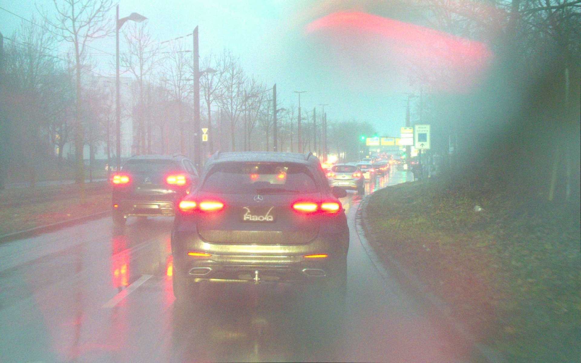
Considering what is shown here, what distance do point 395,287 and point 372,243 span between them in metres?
0.47

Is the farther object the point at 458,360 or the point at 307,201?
the point at 307,201

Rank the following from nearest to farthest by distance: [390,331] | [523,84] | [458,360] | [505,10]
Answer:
[458,360] < [390,331] < [505,10] < [523,84]

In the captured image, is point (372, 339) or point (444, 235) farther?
point (444, 235)

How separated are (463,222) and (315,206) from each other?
11.5m

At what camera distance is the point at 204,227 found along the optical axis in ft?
33.0

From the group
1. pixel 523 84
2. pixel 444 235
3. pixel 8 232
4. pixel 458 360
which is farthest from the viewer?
pixel 523 84

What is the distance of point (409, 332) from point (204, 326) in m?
1.96

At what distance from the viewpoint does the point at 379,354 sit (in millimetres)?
9709

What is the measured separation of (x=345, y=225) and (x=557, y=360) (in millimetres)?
3239

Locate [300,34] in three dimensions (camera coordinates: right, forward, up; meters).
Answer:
(0.12, 9.94, 1.37)

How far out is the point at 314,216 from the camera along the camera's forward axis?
33.0 feet

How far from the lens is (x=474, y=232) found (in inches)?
680

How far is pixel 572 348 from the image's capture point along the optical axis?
7526mm

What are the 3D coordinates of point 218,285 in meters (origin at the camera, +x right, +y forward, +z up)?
(-0.68, 10.01, -1.03)

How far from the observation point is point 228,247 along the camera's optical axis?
9942 millimetres

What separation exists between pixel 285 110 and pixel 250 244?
1.33 m

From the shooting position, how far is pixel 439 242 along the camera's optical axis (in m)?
16.4

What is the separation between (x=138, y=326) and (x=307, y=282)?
66.3 inches

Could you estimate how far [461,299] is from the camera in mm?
10334

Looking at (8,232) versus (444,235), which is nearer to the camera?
(444,235)

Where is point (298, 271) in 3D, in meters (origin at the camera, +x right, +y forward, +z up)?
(0.10, 9.97, -0.90)

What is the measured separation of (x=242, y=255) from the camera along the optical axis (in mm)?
9972
